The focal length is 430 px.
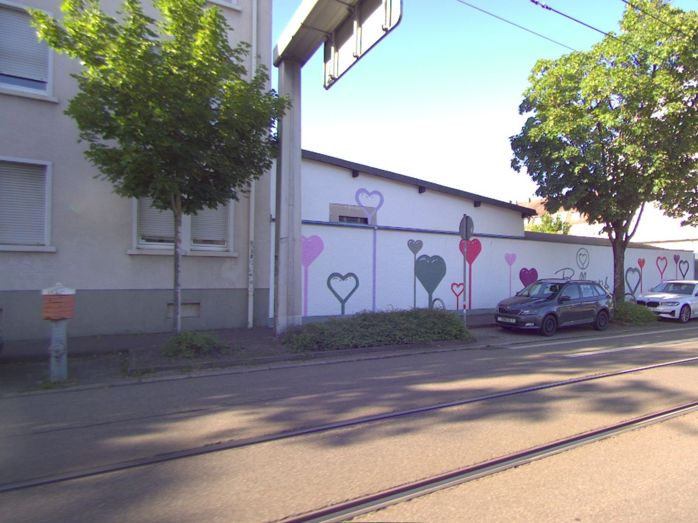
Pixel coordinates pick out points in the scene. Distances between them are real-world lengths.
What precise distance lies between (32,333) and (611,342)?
1262 cm

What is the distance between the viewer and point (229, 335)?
9.78 meters

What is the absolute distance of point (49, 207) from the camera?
969 cm

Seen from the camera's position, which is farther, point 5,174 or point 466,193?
point 466,193

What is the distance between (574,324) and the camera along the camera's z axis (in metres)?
13.1

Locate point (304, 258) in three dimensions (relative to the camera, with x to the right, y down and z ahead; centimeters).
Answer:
(-124, -9, 1224)

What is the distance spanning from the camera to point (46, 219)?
964cm

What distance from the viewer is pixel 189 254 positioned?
10.9 m

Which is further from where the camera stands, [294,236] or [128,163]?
[294,236]

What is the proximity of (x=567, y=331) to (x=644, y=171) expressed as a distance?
618cm

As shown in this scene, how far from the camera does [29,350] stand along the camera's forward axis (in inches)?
320

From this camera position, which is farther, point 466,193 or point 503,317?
point 466,193

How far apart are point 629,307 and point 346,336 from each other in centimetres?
1079

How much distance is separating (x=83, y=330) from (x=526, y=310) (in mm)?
10795

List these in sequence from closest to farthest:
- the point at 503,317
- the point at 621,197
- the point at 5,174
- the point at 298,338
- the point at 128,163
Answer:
the point at 128,163
the point at 298,338
the point at 5,174
the point at 503,317
the point at 621,197

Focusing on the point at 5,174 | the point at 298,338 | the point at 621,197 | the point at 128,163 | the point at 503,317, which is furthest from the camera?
the point at 621,197

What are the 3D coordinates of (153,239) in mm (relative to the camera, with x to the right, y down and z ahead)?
(-4694, -512, 10742)

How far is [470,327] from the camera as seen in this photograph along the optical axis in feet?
41.0

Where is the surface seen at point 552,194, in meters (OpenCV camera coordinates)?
(7.36, -2.33, 15.07)

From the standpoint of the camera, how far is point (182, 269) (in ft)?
35.5

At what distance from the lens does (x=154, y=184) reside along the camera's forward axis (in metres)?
7.32

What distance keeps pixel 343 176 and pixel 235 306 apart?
4923mm

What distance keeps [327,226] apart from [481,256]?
20.2 ft
